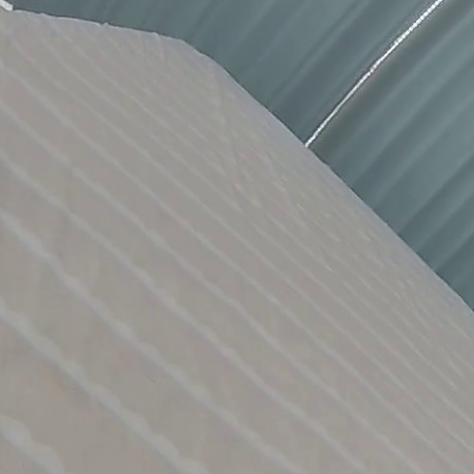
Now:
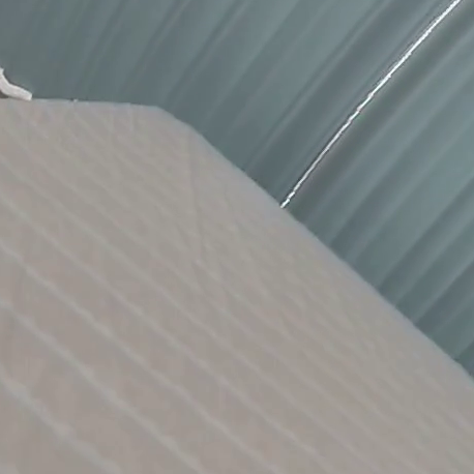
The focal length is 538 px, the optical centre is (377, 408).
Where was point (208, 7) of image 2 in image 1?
out of view
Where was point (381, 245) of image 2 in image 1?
[402, 192]
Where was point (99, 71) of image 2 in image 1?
[116, 8]
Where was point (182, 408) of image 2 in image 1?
[238, 321]
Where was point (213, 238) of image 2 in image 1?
[249, 167]
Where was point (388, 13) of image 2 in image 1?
out of view
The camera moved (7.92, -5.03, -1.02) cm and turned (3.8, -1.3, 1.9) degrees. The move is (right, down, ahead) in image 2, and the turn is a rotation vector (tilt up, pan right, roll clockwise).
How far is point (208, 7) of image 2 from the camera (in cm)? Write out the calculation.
In image 1: out of view, so can't triangulate
Depth by eye ≈ 144.4 cm
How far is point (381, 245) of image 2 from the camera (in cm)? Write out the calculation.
In image 1: (402, 192)
Lens distortion: too large to triangulate
Depth by eye ≈ 171.7 cm
